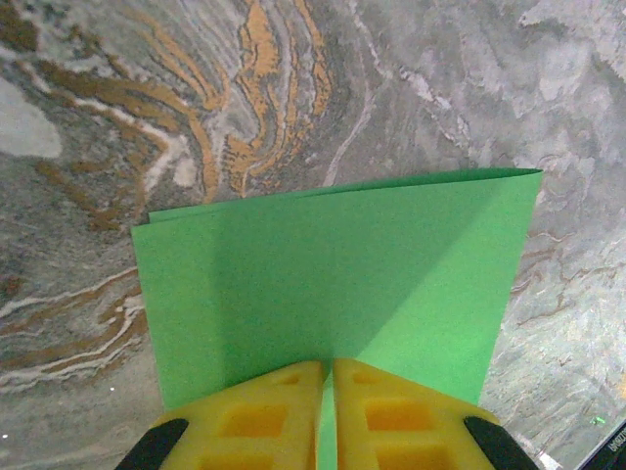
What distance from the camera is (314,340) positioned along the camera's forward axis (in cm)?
8.6

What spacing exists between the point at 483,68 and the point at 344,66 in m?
0.040

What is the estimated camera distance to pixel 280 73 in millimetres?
63

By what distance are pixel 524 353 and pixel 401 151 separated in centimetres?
12.4

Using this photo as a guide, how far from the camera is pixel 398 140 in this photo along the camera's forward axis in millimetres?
82

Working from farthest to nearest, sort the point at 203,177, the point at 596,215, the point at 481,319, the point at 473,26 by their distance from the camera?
the point at 596,215, the point at 481,319, the point at 473,26, the point at 203,177

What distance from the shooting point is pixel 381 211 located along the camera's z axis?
82 millimetres

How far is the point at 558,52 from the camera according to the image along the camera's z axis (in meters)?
0.102

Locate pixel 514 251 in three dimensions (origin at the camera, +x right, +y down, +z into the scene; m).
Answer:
(0.061, 0.005, 0.118)

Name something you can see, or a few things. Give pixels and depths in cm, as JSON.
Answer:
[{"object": "doubled sheet", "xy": [333, 265], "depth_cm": 8.1}]

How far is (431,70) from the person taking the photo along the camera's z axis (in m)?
0.080

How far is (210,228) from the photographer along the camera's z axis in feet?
0.211

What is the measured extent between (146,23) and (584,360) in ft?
0.831

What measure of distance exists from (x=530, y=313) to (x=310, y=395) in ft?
0.378

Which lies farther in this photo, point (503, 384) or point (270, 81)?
point (503, 384)

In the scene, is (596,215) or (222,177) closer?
(222,177)

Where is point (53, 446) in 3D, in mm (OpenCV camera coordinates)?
(-44, 35, 63)

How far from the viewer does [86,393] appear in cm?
6.3
